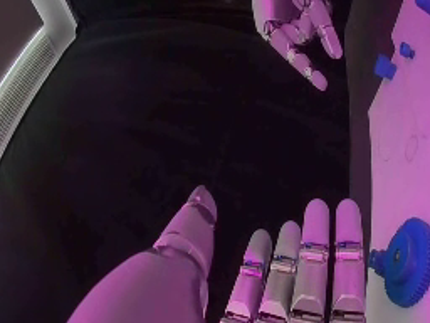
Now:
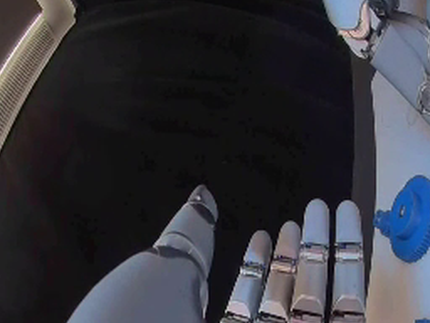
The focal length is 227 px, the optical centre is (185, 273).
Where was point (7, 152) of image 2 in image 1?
[5, 162]
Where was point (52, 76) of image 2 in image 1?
[53, 88]
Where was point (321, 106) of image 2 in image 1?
[318, 129]
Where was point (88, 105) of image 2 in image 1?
[86, 120]
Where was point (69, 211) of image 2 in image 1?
[65, 227]
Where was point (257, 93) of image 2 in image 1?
[254, 114]
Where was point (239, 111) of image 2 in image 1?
[236, 133]
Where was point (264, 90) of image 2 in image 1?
[261, 111]
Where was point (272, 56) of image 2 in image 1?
[271, 77]
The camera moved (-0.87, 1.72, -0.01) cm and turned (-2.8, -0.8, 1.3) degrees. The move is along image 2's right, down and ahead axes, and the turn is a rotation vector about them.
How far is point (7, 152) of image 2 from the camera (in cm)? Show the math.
Same point in image 1: (5, 162)
Lens distortion: too large to triangulate
Depth by eye ≈ 83.2 cm
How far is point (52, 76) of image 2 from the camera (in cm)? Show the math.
Same point in image 1: (53, 88)
Lens distortion: too large to triangulate
Depth by eye ≈ 88.2 cm
